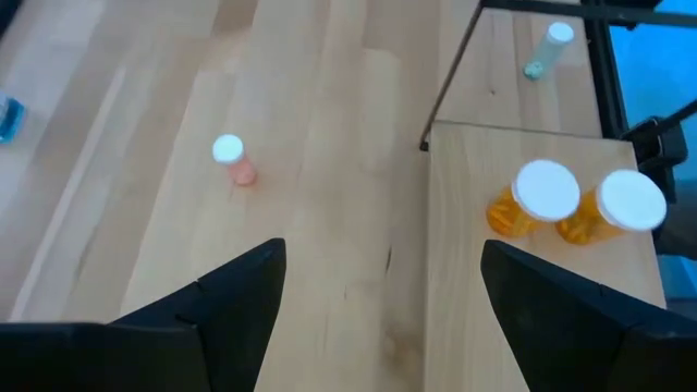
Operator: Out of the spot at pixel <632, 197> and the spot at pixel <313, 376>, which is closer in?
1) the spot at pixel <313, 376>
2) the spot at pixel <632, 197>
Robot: 2) the spot at pixel <632, 197>
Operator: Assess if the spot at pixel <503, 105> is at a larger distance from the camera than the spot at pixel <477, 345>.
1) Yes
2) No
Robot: 1) Yes
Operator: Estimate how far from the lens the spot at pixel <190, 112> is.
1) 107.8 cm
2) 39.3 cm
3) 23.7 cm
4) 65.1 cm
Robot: 2) 39.3 cm
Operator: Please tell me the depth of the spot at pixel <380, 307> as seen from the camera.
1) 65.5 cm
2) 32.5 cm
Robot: 2) 32.5 cm
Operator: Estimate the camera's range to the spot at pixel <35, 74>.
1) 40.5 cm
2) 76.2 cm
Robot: 1) 40.5 cm
